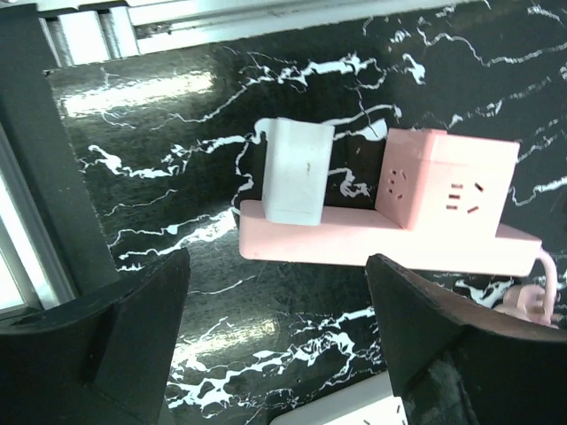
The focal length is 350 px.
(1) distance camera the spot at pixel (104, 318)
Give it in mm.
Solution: 77
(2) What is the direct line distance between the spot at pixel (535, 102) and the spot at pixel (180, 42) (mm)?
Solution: 261
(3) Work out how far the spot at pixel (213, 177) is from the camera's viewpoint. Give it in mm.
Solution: 230
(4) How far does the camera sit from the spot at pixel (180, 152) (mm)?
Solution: 222
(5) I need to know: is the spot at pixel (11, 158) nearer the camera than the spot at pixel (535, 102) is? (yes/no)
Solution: yes
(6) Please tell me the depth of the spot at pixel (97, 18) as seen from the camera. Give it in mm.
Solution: 206
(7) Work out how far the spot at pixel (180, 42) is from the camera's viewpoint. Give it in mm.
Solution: 212
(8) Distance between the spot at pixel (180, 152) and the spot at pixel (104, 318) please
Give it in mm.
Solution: 160
